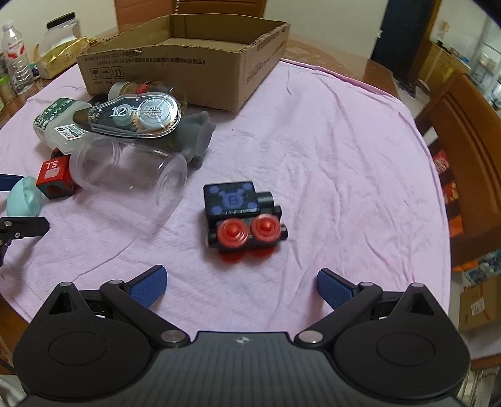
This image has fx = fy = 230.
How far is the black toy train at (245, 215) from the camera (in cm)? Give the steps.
Physical span ≈ 4.9 cm
Endpoints: (207, 219), (281, 213)
Span in pixels = sqrt((281 - 207)^2 + (219 - 213)^2) = 74 px
Distance from the camera = focal length * physical span / span in pixels = 230 * 4.9 / 74 = 15.2 cm
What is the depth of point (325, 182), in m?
0.20
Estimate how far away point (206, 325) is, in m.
0.14
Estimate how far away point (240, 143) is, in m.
0.22
